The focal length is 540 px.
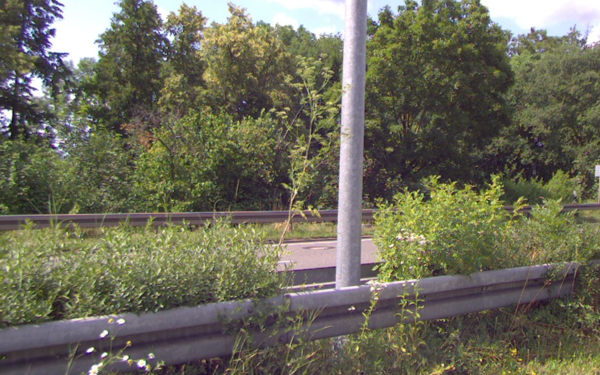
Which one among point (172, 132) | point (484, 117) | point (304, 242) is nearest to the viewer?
point (304, 242)

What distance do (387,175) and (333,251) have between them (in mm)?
17362

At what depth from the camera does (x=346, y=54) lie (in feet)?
11.7

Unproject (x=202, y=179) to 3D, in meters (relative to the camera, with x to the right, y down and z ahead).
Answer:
(-3.09, -0.24, 17.37)

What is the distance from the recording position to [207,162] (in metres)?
18.3

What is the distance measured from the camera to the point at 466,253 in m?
3.99

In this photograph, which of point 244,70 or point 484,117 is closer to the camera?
point 484,117

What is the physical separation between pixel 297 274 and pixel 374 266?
388 cm

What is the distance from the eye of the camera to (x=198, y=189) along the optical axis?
1781 cm

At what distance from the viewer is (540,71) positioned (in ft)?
108

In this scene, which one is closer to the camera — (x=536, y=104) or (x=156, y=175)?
(x=156, y=175)

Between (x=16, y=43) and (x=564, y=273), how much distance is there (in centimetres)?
3843

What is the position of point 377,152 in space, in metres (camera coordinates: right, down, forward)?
(3.07, -1.33, 21.29)

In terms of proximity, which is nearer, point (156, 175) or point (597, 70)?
point (156, 175)

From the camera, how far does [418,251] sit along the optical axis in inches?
162

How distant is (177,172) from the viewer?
21.6m

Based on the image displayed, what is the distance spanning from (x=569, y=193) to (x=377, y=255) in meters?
23.7

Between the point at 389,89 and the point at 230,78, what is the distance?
16.2 metres

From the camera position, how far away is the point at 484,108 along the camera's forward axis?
23.2m

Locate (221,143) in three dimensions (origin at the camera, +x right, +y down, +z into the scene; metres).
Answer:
(-2.61, -1.42, 18.30)

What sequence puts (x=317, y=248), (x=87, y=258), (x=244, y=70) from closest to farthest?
(x=87, y=258)
(x=317, y=248)
(x=244, y=70)

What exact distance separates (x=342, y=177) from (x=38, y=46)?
137 feet

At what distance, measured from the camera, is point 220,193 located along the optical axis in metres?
19.0
